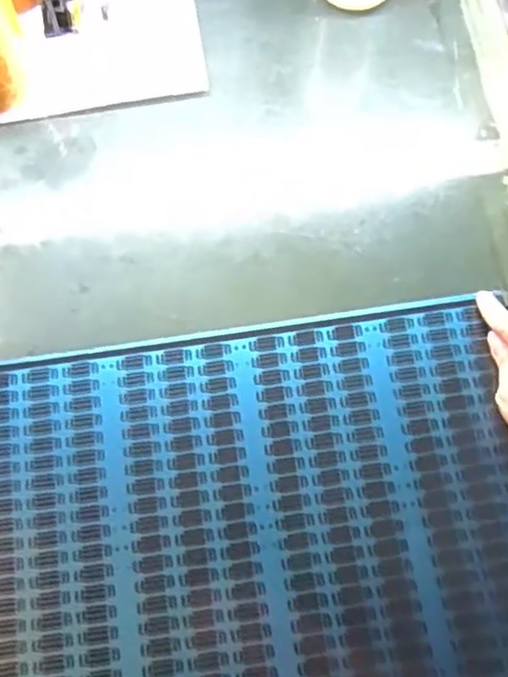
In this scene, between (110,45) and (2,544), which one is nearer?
(2,544)

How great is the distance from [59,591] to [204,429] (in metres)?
0.136

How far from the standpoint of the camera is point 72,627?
0.427m

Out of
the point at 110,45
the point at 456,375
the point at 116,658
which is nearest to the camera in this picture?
the point at 116,658

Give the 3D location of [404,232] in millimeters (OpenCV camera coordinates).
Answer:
(112, -80, 495)

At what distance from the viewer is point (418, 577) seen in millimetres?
431

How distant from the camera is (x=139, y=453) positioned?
1.488 feet

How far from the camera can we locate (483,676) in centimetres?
40.6

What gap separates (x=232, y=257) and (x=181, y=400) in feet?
0.364

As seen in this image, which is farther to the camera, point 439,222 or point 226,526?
point 439,222

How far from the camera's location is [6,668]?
0.423m

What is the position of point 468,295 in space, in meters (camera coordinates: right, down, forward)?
(0.156, -0.032, 0.486)

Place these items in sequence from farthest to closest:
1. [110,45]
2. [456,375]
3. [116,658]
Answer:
[110,45]
[456,375]
[116,658]

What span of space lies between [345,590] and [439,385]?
0.149 metres

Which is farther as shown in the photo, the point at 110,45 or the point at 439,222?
the point at 110,45

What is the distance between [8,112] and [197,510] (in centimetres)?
34.6

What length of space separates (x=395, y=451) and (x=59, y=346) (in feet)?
0.803

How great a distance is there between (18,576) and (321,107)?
0.411 m

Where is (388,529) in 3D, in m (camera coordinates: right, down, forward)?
(0.087, 0.123, 0.442)

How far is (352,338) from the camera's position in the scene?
0.475 metres

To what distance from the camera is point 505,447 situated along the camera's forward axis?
1.481 feet

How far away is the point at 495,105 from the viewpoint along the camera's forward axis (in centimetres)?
53.3

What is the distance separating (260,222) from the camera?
499 mm
